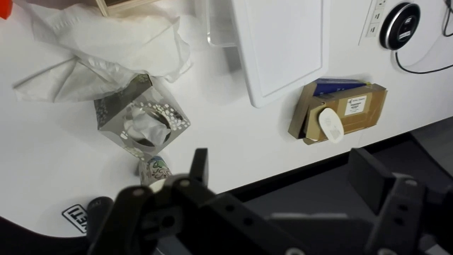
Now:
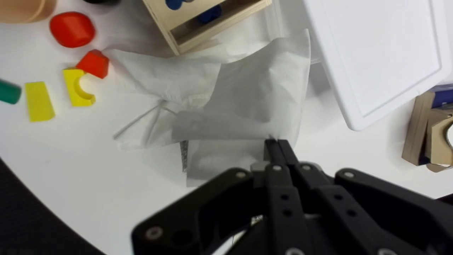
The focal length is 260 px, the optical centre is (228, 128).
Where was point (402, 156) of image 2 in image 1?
[288, 131]
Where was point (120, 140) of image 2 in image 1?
[22, 91]
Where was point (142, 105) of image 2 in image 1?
[52, 56]
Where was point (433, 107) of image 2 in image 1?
[314, 95]
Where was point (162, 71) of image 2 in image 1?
[83, 25]
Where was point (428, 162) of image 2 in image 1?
[304, 137]
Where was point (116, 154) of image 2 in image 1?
[17, 105]
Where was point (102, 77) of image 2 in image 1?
[5, 17]
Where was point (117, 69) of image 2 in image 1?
[24, 10]
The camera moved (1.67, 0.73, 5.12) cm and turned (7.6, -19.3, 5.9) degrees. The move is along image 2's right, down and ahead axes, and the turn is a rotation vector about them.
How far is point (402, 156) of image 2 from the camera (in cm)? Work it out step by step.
Match in image 1: (288, 131)
Lens distortion: small
Without the rotation = (288, 131) rotated by (-7.6, 19.3, -5.9) degrees = (395, 157)
Parallax in x = 395 - 402 = -7 px, too small to triangulate
Depth ~ 66.0 cm
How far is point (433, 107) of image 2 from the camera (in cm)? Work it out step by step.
Match in image 1: (314, 95)
Lens distortion: small
Without the rotation = (314, 95) rotated by (-7.6, 19.3, -5.9) degrees = (423, 112)
Parallax in x = 423 - 433 = -10 px
Pixels from centre = 423 - 228 = 195 px
Depth = (focal length * move right - pixels from centre * move ahead) / parallax = (260 * 1.67 - 195 * 5.12) / (-10) = (434.2 - 998.4) / (-10) = -564.2 / (-10) = 56.4 cm
